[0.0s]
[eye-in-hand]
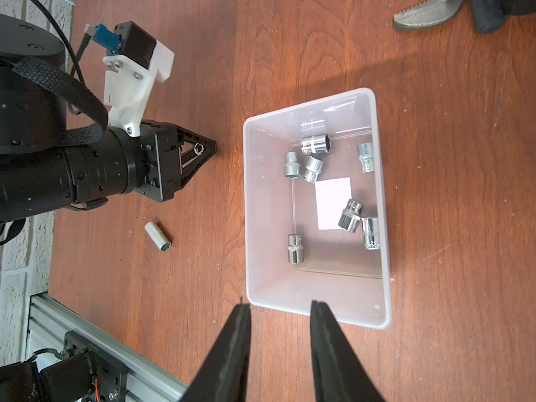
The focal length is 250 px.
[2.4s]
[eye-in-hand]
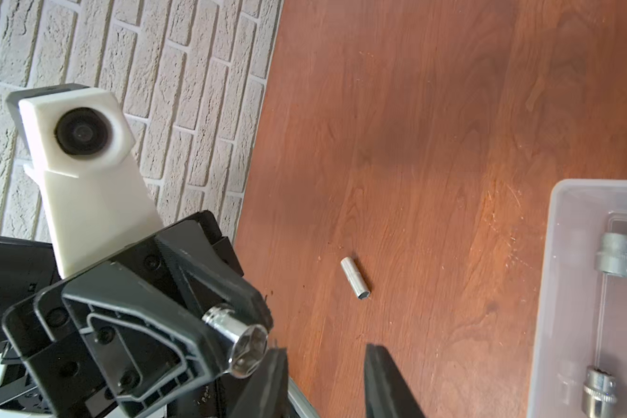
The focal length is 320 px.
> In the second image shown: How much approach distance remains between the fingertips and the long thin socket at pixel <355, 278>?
Approximately 22.2 centimetres
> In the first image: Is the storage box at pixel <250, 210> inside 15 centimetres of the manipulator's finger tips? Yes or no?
Yes
